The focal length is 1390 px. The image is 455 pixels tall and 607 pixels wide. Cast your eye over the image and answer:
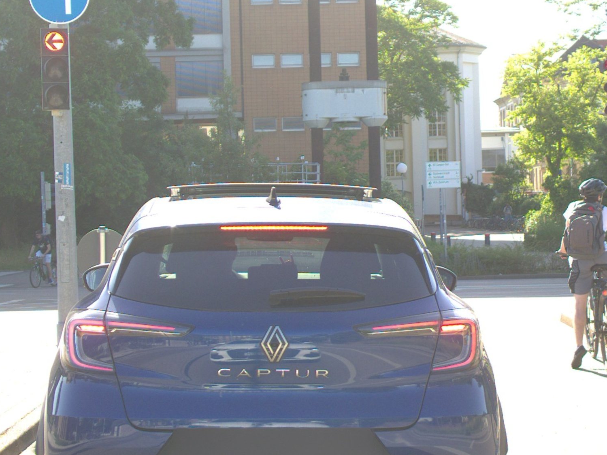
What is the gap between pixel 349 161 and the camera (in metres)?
63.9

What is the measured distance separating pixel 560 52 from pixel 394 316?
221 feet

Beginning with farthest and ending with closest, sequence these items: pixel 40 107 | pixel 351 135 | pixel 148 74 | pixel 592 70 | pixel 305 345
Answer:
pixel 592 70
pixel 351 135
pixel 148 74
pixel 40 107
pixel 305 345

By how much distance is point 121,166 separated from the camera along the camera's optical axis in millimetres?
53686

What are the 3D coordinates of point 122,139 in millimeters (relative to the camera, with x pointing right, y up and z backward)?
(-6922, 3329, -53053)

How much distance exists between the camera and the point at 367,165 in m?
64.3

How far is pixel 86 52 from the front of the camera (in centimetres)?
6248

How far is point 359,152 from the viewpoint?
6673cm

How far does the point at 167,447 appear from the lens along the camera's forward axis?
15.9ft

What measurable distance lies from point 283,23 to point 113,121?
28447 millimetres

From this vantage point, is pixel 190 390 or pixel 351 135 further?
pixel 351 135

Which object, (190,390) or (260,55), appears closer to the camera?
(190,390)

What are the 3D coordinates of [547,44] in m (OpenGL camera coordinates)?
(13.94, 10.39, -79.14)

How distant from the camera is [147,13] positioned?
196 feet

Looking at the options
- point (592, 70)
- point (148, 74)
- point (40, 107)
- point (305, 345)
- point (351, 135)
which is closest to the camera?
point (305, 345)

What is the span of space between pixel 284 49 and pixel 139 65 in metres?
25.5

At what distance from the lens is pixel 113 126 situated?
173 feet

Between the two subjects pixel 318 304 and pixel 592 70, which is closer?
pixel 318 304

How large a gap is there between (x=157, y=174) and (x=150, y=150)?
25.0 feet

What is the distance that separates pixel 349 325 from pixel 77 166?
4924cm

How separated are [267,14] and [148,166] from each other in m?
27.0

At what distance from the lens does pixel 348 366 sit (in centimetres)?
487

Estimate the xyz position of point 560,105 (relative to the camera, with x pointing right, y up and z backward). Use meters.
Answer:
(14.03, 6.59, -75.54)
